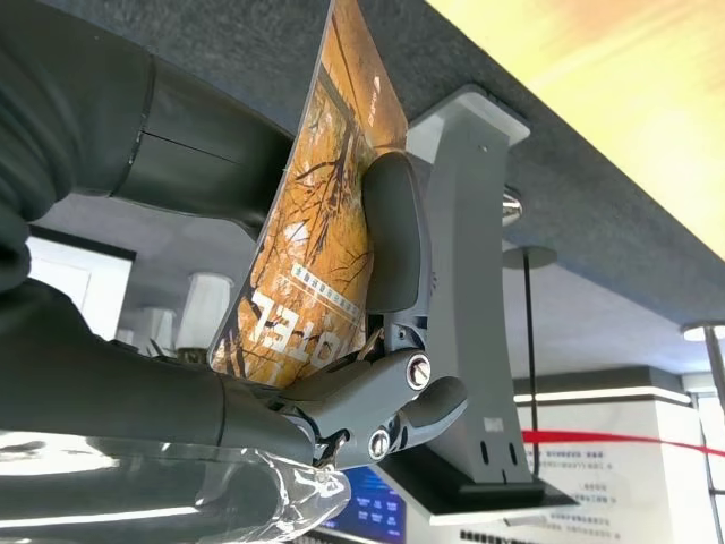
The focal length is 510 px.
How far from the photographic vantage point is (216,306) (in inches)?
125.43

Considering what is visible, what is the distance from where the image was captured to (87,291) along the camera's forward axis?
2.75 metres

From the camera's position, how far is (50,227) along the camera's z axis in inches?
102.64

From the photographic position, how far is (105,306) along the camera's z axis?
2.80m

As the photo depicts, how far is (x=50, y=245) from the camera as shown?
2651 mm

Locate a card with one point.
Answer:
[312,243]

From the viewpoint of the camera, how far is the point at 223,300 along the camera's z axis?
3.23 metres

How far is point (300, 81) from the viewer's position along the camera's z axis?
1451mm
